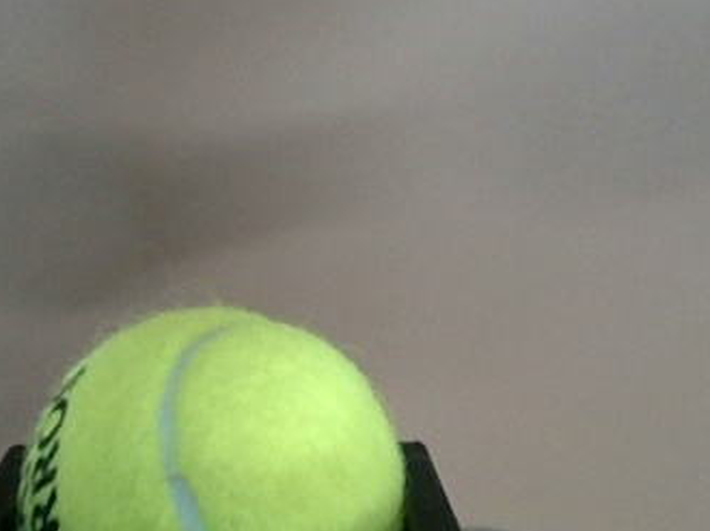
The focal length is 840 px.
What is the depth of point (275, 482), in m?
0.115
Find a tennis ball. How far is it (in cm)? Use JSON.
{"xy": [212, 480], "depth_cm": 11.3}
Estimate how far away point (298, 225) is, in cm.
28.7
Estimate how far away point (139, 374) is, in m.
0.125
